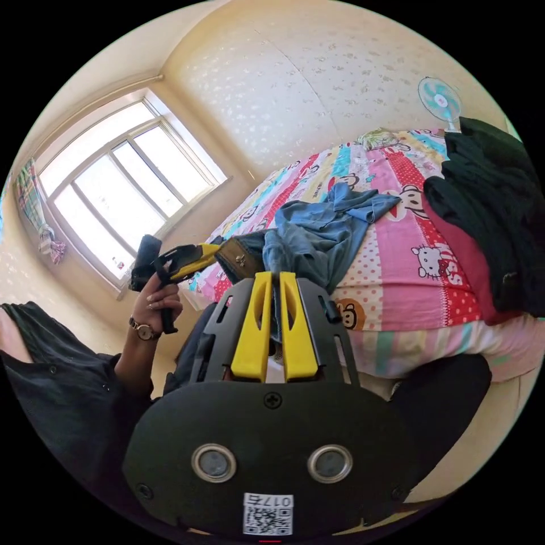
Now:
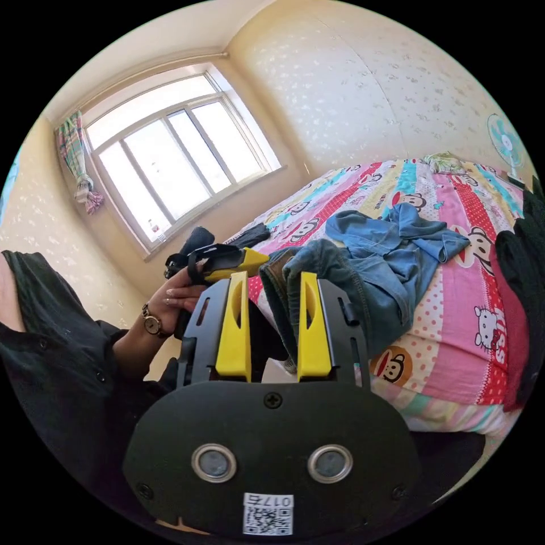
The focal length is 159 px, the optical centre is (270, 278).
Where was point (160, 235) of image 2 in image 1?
[127, 271]
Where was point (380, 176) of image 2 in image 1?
[317, 167]
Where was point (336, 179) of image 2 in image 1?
[279, 179]
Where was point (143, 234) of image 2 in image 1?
[110, 273]
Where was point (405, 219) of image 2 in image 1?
[338, 196]
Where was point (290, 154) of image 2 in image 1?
[233, 165]
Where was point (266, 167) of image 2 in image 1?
[213, 181]
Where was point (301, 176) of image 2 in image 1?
[247, 183]
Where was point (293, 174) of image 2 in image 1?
[240, 183]
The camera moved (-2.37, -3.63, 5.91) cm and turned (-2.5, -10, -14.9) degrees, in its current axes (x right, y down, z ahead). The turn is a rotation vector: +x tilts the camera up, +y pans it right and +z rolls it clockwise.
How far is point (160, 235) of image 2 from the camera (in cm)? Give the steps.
Match in image 1: (127, 271)
Lens distortion: too large to triangulate
Depth by eye: about 118.3 cm
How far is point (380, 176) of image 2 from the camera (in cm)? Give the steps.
Match in image 1: (317, 167)
Lens distortion: too large to triangulate
Depth by eye: about 72.3 cm
